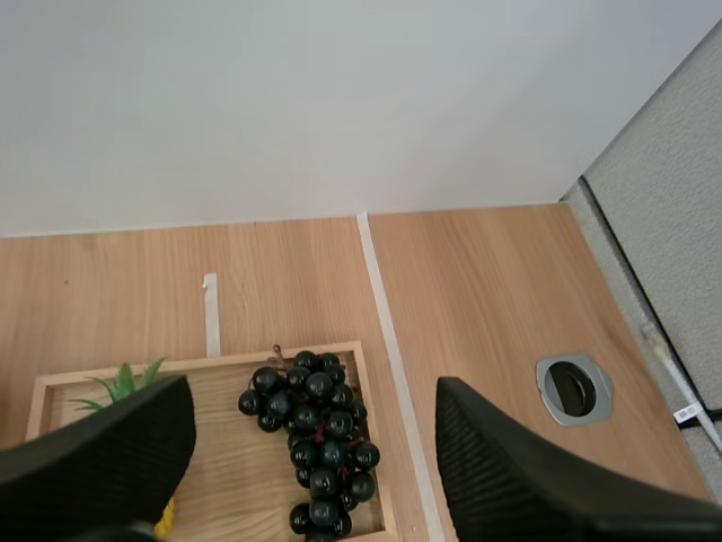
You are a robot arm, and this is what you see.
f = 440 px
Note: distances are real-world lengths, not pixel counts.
- range the point at [404, 239] to the point at [521, 133]: 6.2 inches
- the point at [404, 239] distance from lens: 19.0 inches
- depth reading for the grapes at [310, 434]: 13.2 inches
- the point at [337, 103] vs the point at [279, 230] nearer: the point at [337, 103]
- the point at [546, 238] depth estimate: 20.3 inches
- the point at [521, 133] minus the point at [522, 41] depth: 3.7 inches
- distance camera to the point at [382, 477]: 13.6 inches
